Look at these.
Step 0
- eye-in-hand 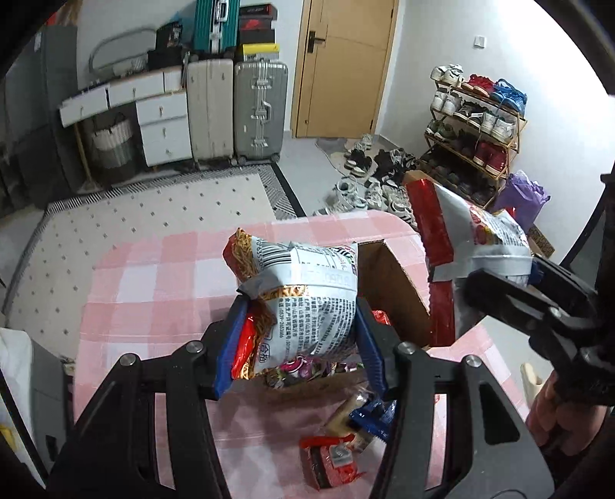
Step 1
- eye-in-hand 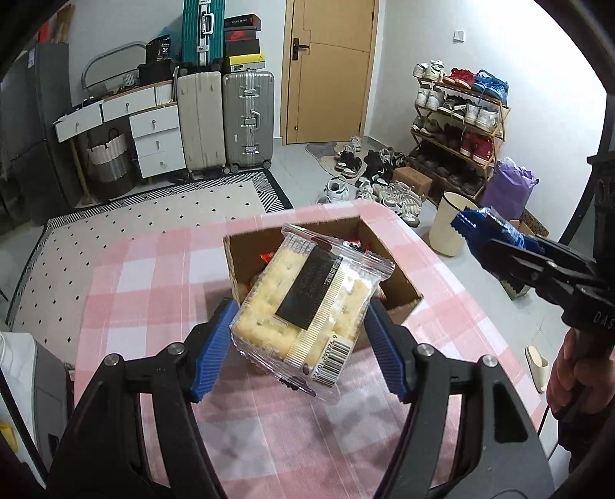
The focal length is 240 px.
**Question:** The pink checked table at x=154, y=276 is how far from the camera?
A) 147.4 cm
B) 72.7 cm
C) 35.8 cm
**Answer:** C

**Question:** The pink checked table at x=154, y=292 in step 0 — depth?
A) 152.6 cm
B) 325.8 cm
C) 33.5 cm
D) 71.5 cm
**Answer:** C

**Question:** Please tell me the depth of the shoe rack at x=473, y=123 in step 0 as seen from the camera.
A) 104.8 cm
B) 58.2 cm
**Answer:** A

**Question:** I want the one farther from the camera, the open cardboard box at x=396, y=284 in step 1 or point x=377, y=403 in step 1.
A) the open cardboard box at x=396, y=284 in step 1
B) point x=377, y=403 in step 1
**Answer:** A

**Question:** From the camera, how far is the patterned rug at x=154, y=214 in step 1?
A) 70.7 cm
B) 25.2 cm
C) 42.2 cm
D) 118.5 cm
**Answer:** D

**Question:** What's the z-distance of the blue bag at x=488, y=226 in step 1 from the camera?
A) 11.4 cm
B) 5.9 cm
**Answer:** A

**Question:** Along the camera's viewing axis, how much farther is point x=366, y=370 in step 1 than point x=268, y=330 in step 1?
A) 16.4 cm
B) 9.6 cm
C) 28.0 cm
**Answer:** A

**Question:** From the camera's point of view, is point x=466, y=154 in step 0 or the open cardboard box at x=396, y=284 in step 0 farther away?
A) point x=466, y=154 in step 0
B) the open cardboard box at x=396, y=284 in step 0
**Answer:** A

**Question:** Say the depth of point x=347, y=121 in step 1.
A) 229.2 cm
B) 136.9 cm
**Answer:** A

